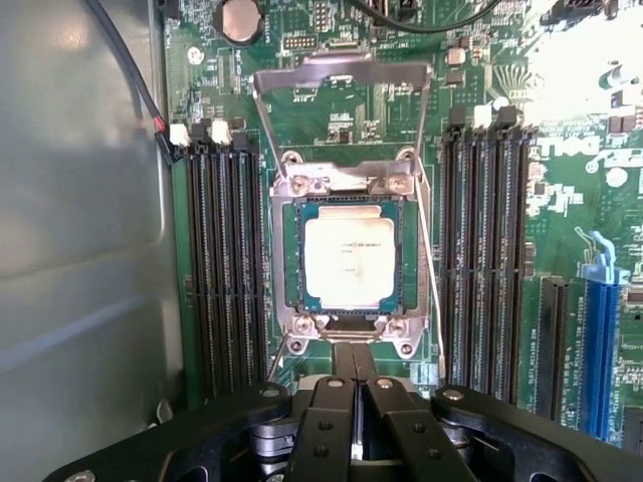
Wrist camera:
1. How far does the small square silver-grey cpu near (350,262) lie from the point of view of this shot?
18.9 cm
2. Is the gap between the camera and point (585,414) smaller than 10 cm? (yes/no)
no
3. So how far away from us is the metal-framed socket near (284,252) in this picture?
19.9 cm
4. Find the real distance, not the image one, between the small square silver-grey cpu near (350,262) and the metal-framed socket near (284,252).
3.4 cm
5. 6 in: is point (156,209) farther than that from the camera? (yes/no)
yes
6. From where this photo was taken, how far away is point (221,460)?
8.9 cm
